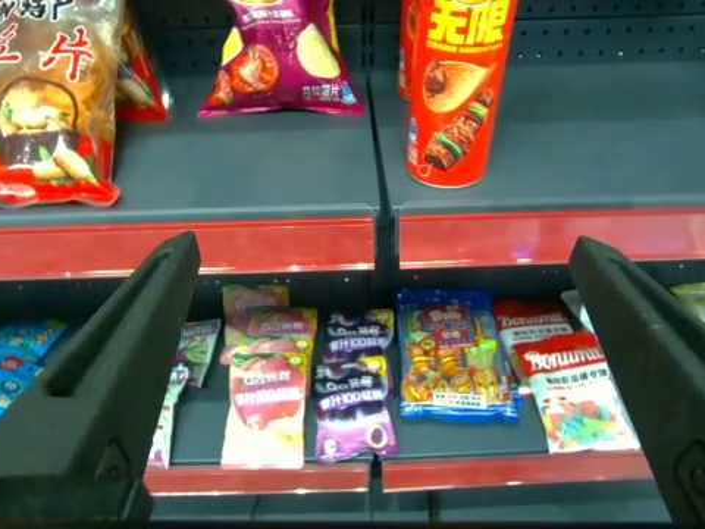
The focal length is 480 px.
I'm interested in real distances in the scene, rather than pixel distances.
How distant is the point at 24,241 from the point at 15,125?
0.303 feet

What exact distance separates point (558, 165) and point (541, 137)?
0.174 feet

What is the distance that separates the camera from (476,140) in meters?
0.358

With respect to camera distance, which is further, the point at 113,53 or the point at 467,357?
the point at 467,357

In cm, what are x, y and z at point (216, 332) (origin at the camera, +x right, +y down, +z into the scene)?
(-22.2, 11.3, 77.9)

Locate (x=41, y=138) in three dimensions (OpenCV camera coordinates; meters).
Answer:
(-0.240, -0.097, 0.370)

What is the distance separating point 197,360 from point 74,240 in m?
0.409

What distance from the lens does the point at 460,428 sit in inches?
26.10

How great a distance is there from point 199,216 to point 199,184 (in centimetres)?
4.9

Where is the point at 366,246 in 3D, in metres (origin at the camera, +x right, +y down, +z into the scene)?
(0.010, -0.013, 0.360)

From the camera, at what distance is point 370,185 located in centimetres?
38.8

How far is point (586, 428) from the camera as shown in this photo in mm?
652

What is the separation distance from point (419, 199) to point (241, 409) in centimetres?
43.9

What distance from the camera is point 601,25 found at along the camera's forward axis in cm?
56.3

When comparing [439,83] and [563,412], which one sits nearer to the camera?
[439,83]

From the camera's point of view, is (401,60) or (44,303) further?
(44,303)

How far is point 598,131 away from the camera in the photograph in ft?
1.468

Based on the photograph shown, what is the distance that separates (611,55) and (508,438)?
510mm

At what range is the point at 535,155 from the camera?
414mm

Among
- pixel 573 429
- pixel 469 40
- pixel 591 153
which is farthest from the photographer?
pixel 573 429

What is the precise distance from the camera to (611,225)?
35.7cm

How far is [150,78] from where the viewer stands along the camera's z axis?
489mm

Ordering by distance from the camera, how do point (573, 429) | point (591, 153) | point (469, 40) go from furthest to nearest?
point (573, 429) > point (591, 153) > point (469, 40)
